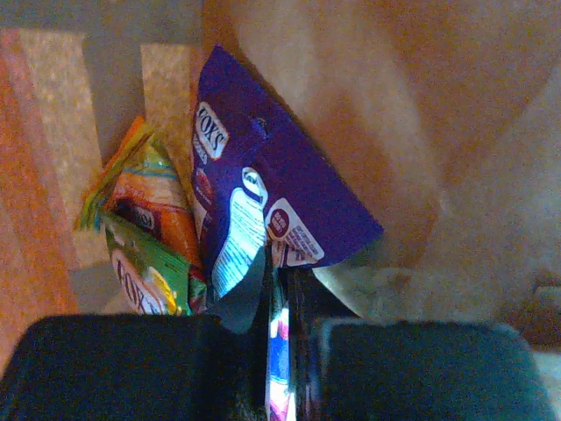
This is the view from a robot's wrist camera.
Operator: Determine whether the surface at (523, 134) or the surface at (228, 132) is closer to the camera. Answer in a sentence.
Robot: The closer one is the surface at (523, 134).
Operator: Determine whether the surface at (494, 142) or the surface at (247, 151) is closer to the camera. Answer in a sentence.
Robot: The closer one is the surface at (494, 142).
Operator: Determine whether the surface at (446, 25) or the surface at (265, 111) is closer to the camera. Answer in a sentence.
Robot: The closer one is the surface at (446, 25).
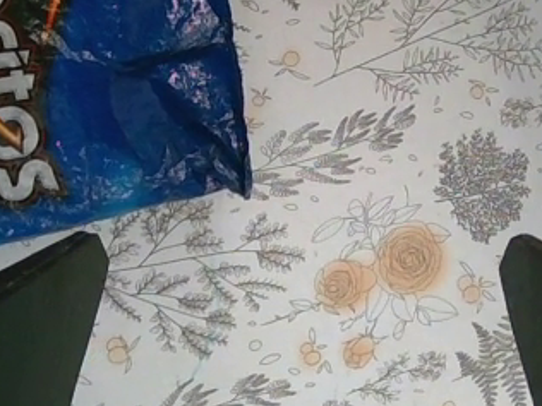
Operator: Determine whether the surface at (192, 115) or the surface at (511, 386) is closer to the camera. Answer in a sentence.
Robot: The closer one is the surface at (192, 115).
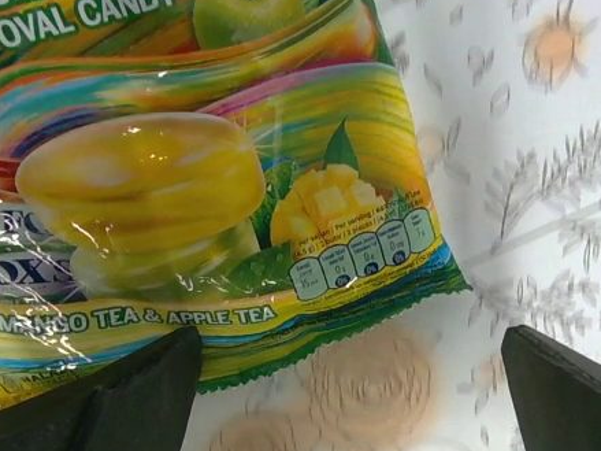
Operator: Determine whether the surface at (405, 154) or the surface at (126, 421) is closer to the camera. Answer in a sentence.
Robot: The closer one is the surface at (126, 421).
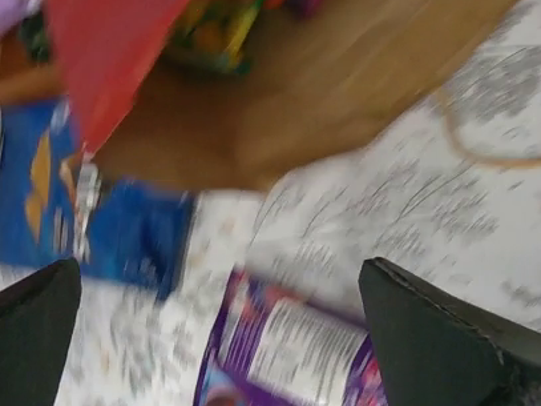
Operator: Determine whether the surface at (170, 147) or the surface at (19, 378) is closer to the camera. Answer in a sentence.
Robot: The closer one is the surface at (19, 378).
